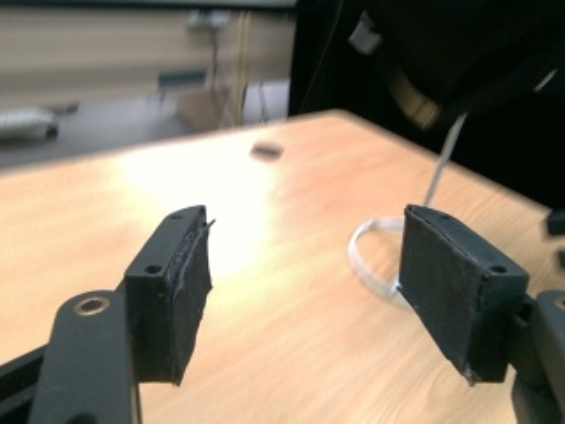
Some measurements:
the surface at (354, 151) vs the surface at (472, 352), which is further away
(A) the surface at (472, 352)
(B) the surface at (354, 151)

(B)

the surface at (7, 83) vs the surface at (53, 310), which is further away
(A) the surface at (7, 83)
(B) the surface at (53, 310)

(A)

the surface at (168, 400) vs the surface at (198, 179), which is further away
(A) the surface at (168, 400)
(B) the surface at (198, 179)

(B)

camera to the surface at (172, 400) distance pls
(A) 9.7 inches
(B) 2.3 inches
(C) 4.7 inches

(A)

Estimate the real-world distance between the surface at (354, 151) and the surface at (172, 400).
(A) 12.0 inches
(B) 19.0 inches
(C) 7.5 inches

(B)

